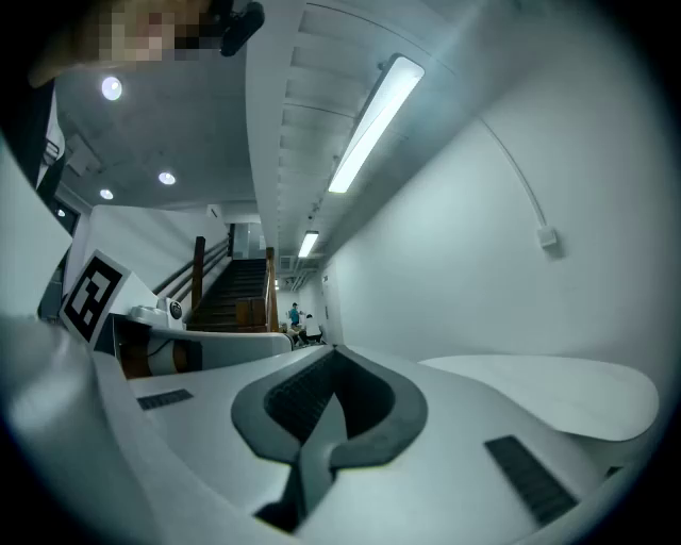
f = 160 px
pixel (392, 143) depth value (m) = 1.38
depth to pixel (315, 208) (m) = 2.42
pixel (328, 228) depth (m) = 3.14
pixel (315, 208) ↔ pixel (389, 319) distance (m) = 1.94
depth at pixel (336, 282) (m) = 3.32
